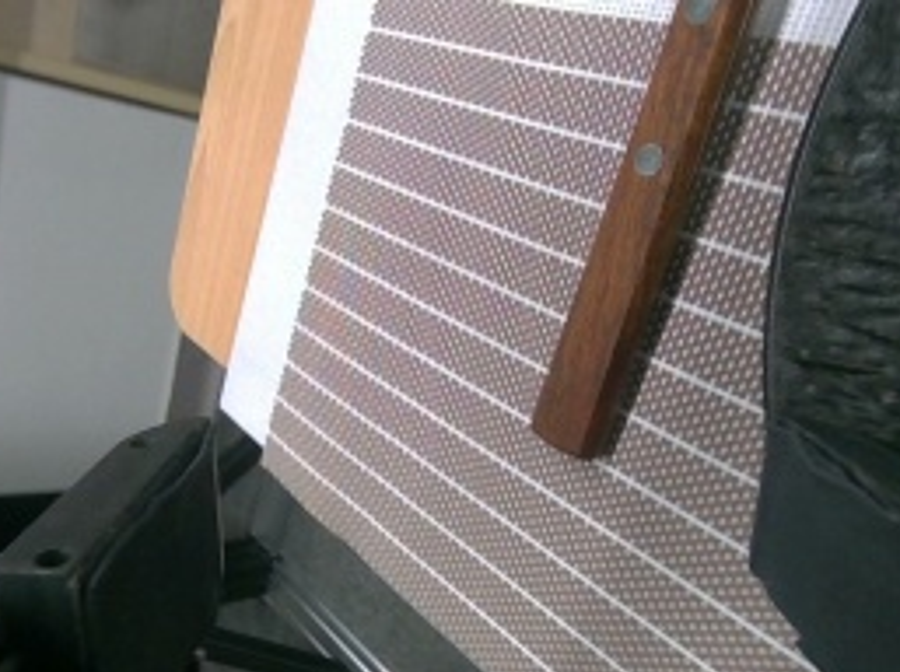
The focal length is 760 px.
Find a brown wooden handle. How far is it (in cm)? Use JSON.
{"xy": [586, 379], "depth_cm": 16.0}
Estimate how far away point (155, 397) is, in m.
1.36
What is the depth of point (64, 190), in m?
1.15
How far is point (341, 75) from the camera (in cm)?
22.5
